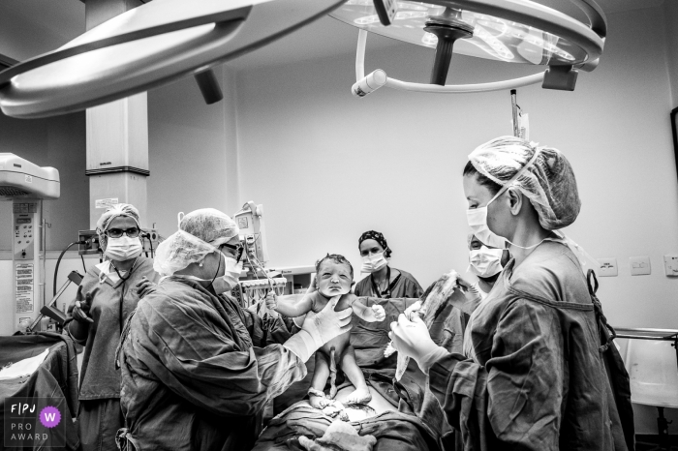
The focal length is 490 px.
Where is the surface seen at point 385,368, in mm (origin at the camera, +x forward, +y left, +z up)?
(2674, -259, -787)

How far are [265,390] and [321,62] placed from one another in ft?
14.1

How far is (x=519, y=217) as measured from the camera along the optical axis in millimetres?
1408

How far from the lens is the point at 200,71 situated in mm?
416

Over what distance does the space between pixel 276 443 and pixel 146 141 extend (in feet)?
9.78

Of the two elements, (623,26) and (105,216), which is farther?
(623,26)

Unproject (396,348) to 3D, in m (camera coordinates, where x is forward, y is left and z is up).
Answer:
(1.55, -0.18, -0.39)

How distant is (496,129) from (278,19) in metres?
4.68

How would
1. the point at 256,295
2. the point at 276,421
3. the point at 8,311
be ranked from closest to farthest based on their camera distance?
1. the point at 276,421
2. the point at 256,295
3. the point at 8,311

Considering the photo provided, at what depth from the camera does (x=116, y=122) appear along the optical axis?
383cm

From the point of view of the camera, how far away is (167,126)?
221 inches

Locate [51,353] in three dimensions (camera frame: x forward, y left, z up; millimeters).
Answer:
(2873, 1701, -760)

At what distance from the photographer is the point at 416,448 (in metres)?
1.87

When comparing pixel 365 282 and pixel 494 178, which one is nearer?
pixel 494 178

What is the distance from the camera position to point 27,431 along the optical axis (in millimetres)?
2639

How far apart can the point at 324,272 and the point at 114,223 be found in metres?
1.36

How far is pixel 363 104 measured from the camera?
5.16 metres

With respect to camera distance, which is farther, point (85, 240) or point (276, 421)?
point (85, 240)

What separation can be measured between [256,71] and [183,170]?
1.41 metres

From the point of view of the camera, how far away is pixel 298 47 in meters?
5.05

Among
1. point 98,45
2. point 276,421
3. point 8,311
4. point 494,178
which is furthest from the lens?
point 8,311

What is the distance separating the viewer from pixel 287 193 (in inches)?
212

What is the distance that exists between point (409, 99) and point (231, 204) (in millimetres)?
2260
